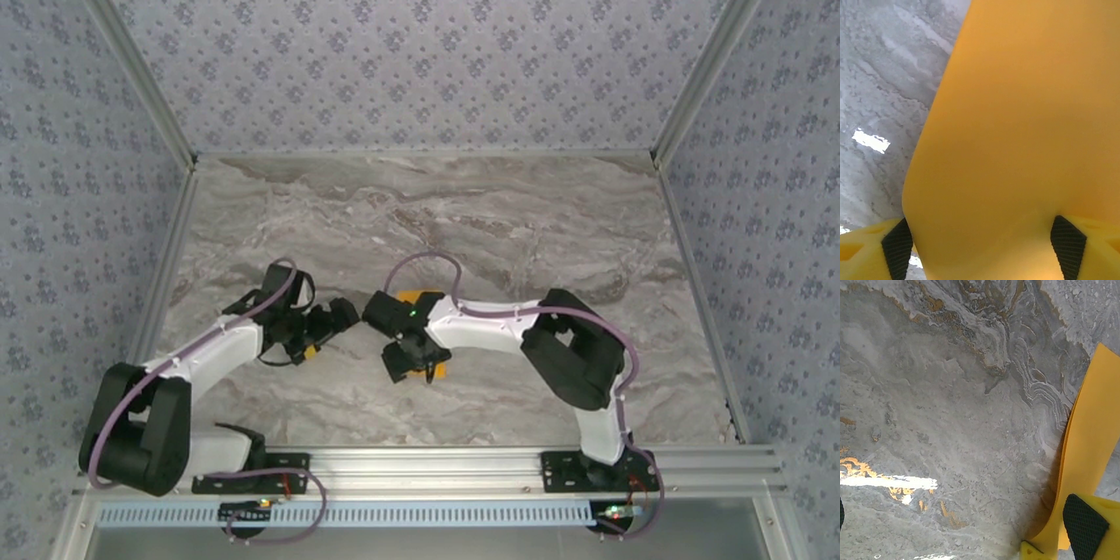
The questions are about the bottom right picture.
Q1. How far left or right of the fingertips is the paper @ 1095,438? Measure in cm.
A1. 13.1 to the right

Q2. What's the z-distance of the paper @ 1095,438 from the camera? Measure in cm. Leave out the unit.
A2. 20.8

